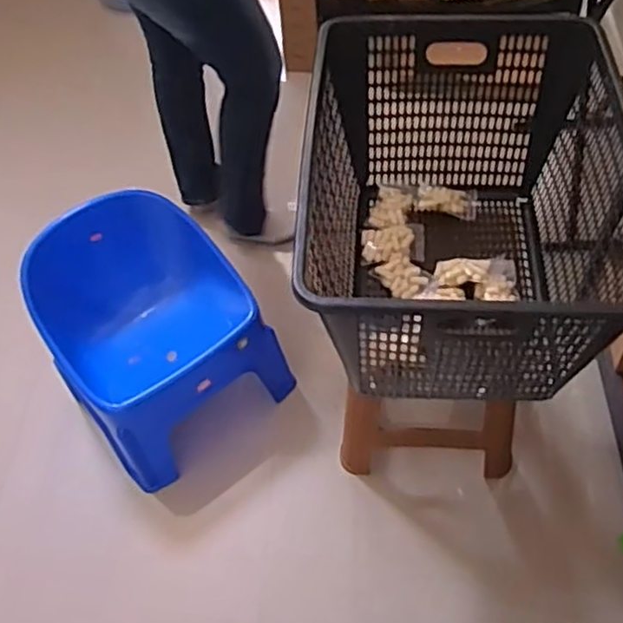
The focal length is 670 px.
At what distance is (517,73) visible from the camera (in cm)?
113.3

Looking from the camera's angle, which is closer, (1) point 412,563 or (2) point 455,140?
(2) point 455,140

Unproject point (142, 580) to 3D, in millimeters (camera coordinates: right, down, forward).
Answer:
(-358, 578, 1437)

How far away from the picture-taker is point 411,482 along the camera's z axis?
1476mm

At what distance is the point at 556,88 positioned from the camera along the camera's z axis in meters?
1.129

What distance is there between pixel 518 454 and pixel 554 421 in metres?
0.127

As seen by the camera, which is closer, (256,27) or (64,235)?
(64,235)

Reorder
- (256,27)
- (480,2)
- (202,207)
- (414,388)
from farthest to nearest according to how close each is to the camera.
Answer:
1. (480,2)
2. (202,207)
3. (256,27)
4. (414,388)

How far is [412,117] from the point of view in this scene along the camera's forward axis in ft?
3.914

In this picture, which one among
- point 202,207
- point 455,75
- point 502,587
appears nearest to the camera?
point 455,75

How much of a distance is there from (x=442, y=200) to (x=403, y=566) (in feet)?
2.488

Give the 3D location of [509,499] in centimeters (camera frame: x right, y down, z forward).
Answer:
(44.4, 42.0, 145.1)

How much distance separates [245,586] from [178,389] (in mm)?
423

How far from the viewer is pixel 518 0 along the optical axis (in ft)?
8.338

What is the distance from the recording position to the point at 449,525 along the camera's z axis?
4.724 feet

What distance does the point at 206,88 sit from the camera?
186.1cm

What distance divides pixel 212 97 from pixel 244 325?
769 mm

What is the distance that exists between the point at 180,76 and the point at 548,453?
133.6cm

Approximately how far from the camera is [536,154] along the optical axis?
1.199 metres

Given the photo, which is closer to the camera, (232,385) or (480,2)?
(232,385)

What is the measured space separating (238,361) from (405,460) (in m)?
0.437

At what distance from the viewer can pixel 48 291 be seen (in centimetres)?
137.5

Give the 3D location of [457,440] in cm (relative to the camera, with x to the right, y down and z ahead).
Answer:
(31.0, 27.2, 138.1)
